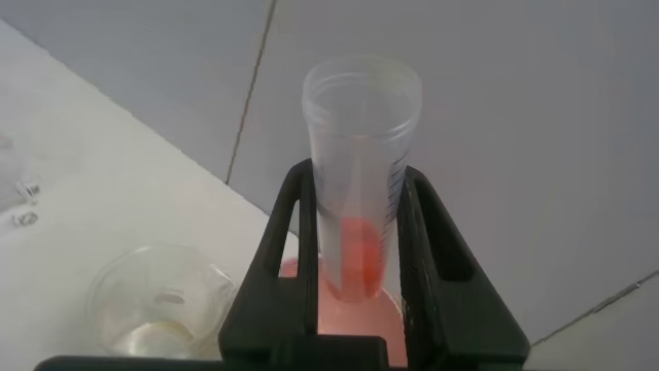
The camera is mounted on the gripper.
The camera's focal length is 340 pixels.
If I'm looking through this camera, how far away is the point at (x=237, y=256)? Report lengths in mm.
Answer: Roughly 380 millimetres.
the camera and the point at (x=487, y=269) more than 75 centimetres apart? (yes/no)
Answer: No.
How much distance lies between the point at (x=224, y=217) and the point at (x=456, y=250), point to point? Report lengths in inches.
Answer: Roughly 14.4 inches.
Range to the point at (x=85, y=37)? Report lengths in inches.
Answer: Roughly 17.9 inches.
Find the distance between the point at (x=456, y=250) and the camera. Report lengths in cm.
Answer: Roughly 8.4 centimetres.
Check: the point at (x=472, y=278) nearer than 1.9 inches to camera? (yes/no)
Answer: No.
